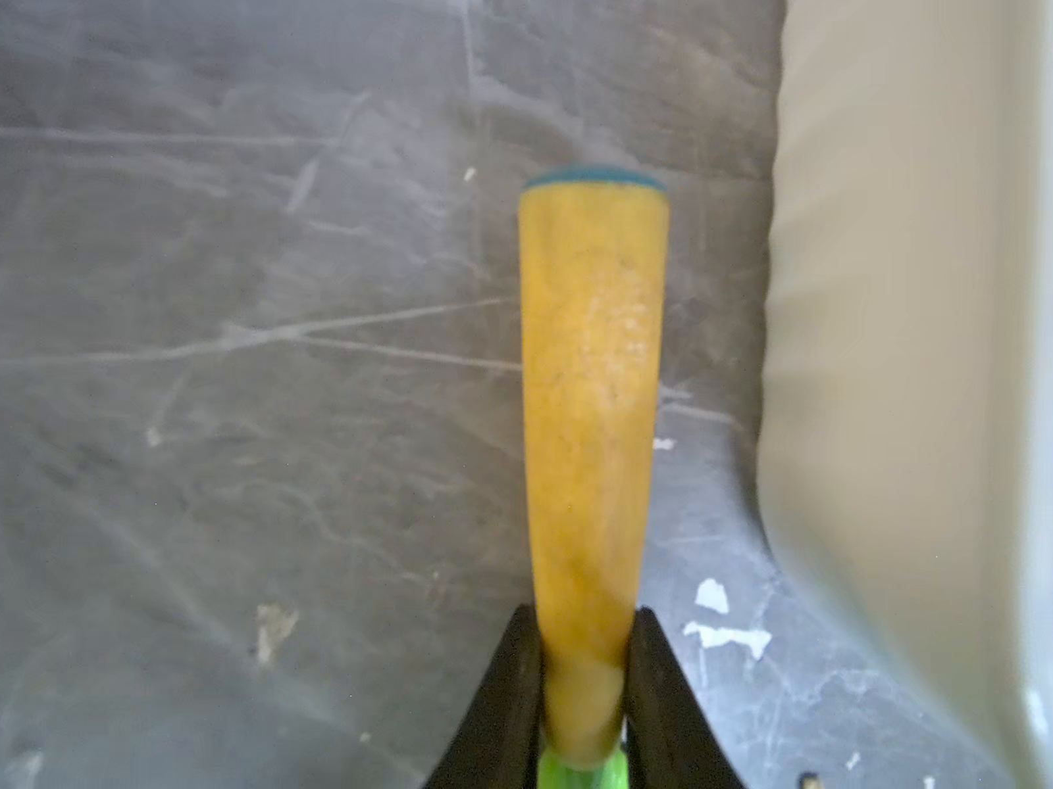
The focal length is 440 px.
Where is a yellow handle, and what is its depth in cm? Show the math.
Pixel: (583, 565)
Opposite edges: (526, 468), (650, 468)
Apparent span = 650 - 526 = 124 px
Real span ≈ 2.1 cm
Distance = focal length * real span / apparent span = 440 * 2.1 / 124 = 7.5 cm
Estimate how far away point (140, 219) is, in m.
0.083
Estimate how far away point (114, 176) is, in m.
0.082
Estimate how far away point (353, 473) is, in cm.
9.1
